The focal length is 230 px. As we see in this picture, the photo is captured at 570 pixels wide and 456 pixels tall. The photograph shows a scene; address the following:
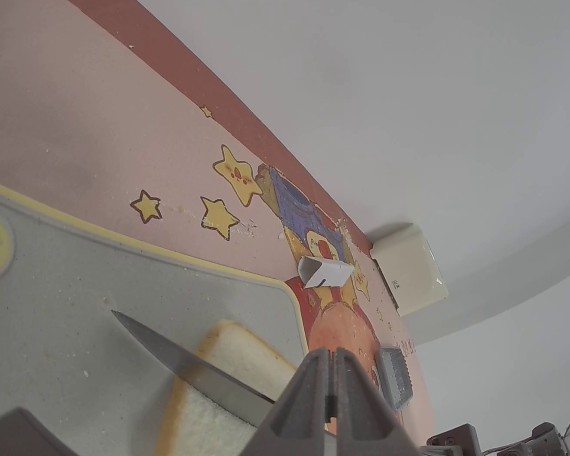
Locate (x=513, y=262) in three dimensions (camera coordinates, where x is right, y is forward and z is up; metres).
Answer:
(1.284, 0.878, -0.186)

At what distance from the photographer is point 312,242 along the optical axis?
31.3cm

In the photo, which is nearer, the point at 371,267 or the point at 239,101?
the point at 239,101

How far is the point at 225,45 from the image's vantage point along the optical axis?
0.26m

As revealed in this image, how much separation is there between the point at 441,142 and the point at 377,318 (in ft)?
1.33

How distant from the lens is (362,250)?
548 mm

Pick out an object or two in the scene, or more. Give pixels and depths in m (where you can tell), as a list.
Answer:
- knife (194, 369)
- bread (202, 433): 0.074 m

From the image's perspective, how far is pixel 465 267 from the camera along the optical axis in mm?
1064

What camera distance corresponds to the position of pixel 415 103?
1.104ft

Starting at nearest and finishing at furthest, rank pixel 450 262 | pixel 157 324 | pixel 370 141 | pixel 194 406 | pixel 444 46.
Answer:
pixel 194 406 → pixel 157 324 → pixel 444 46 → pixel 370 141 → pixel 450 262

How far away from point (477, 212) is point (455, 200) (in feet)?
0.58

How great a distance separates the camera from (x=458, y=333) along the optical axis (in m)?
0.99

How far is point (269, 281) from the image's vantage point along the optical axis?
0.19m

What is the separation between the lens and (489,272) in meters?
0.97

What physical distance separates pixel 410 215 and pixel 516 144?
37.2 cm

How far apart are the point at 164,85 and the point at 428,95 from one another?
1.318 ft

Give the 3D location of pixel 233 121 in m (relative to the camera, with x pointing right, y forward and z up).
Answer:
(-0.069, 0.277, 0.136)

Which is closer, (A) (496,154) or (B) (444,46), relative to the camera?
(B) (444,46)
